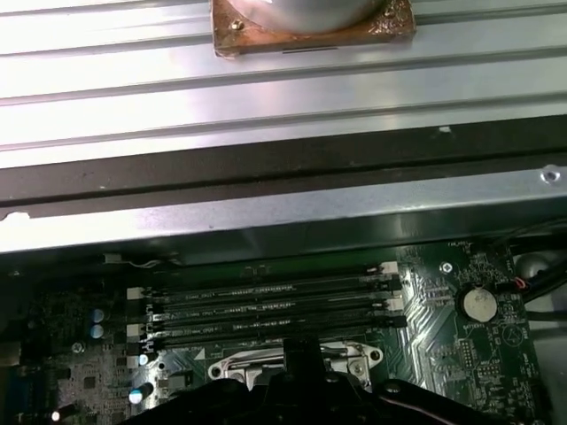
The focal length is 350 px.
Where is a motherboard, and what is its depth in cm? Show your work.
Pixel: (430, 316)
Opposite edges: (28, 334), (529, 332)
Apparent size = sqrt((529 - 28)^2 + (334 - 332)^2) = 501 px
True size ≈ 29.5 cm
Distance = focal length * true size / apparent size = 350 * 29.5 / 501 = 20.6 cm
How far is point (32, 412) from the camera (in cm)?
19.7
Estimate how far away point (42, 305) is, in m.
0.215
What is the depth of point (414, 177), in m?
0.076
